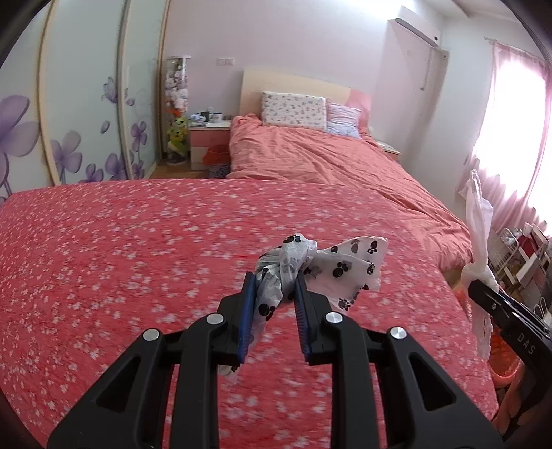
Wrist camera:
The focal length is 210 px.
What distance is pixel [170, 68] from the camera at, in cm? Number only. 146.4
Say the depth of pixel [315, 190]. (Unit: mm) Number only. 449
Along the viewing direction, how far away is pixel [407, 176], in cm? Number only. 150.2
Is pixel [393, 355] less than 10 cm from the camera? yes
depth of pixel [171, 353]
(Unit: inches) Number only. 2.3
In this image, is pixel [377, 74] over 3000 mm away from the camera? no
